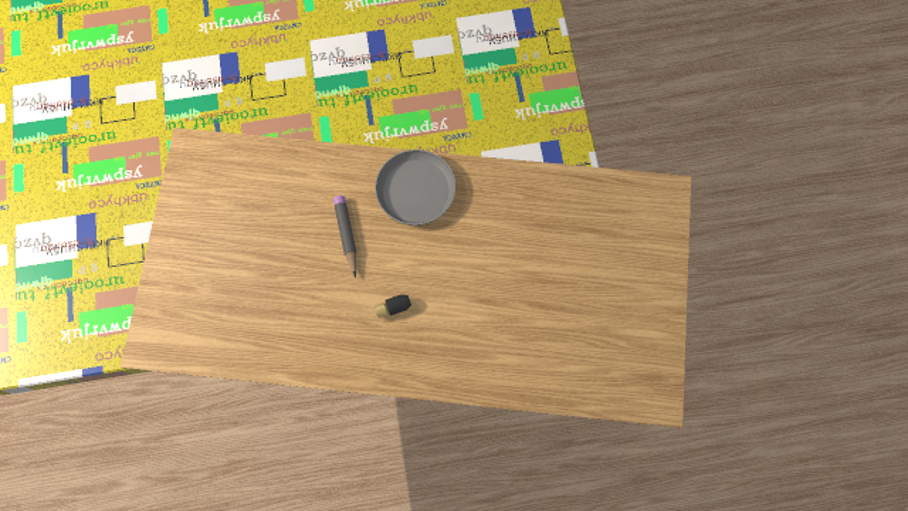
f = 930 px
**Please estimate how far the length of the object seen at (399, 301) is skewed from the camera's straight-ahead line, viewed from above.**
74°

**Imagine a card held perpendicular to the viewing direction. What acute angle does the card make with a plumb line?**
72°

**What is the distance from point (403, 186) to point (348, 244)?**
10 centimeters

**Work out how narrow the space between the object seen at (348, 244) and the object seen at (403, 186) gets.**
4 centimeters

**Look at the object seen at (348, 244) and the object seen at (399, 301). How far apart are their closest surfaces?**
4 centimeters

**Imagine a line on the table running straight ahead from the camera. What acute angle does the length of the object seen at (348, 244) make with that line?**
10°

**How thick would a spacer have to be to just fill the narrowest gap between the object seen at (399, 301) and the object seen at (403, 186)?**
8 centimeters

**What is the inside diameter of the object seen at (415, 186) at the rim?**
9 centimeters

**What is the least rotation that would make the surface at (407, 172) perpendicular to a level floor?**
90°

